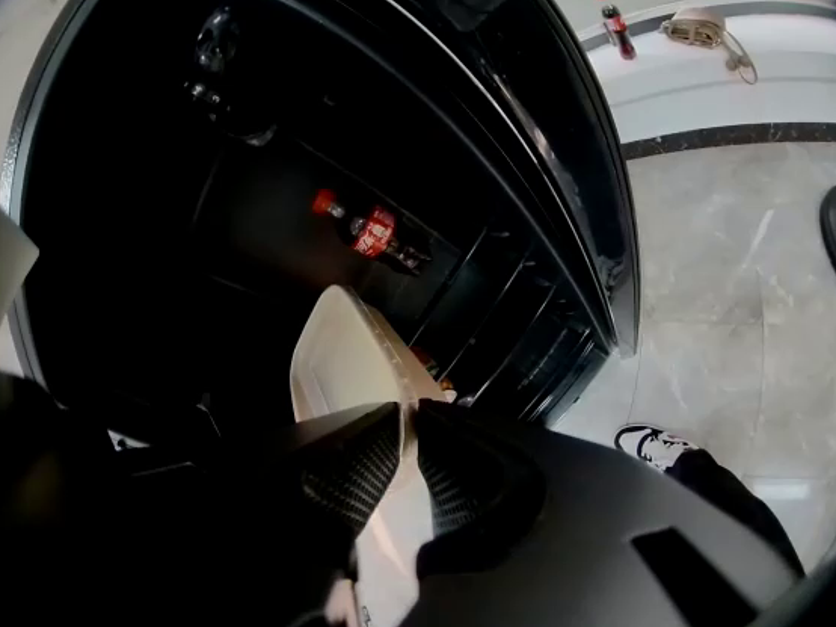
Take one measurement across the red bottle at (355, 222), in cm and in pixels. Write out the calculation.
Actual size ≈ 16.1 cm
Endpoints: (315, 202), (429, 260)
Size in pixels = √((429 − 315)² + (260 − 202)²) = 128 px
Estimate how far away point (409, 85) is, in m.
0.100
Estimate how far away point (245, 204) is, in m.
0.361
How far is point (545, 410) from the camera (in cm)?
66.0
